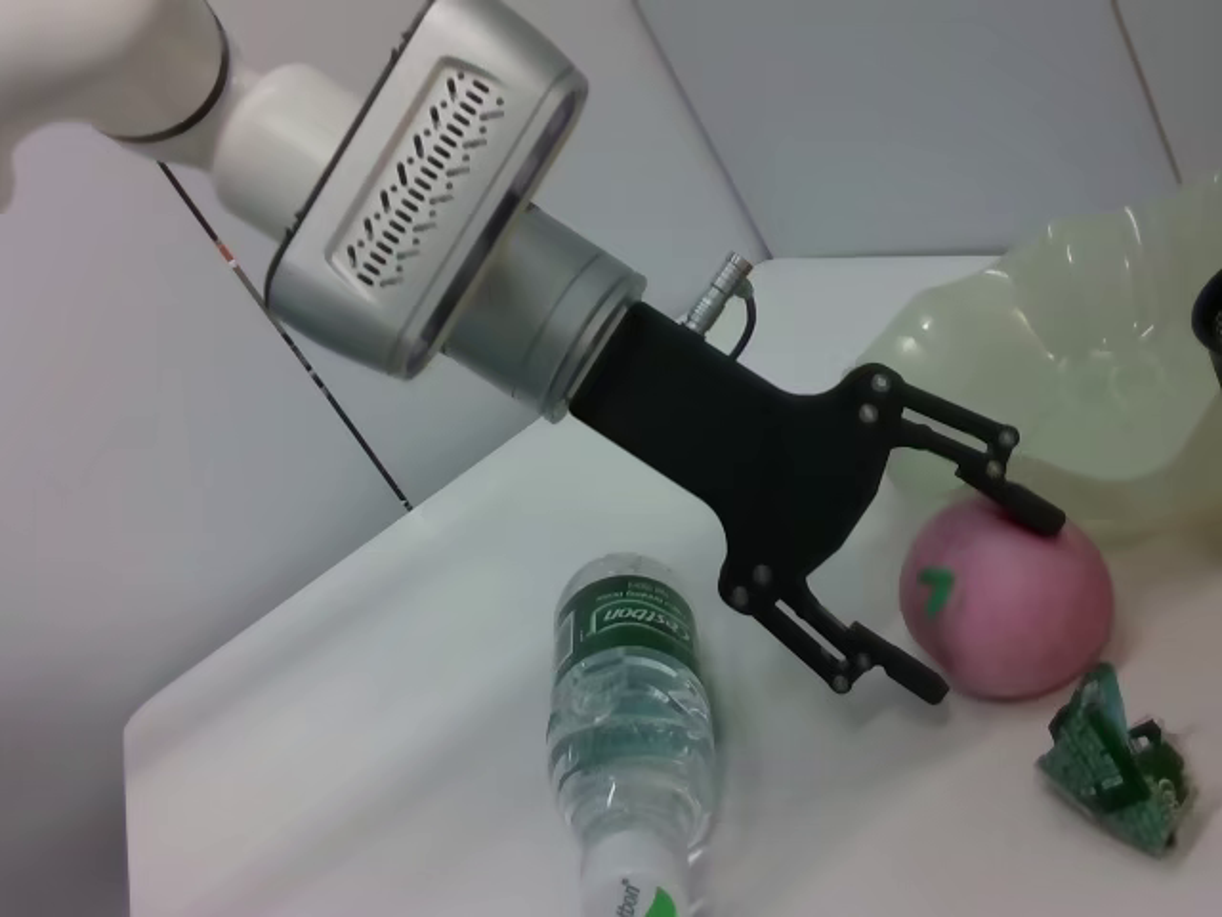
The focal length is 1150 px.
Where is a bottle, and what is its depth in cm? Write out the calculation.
Pixel: (631, 730)
Opposite edges: (548, 735), (713, 735)
Span in pixels = 713 - 548 = 165 px
Actual span ~ 5.7 cm
Distance = focal length * actual span / span in pixels = 1150 * 5.7 / 165 = 39.7 cm
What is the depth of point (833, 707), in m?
0.424
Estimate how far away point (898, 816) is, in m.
0.363
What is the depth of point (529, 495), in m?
0.768
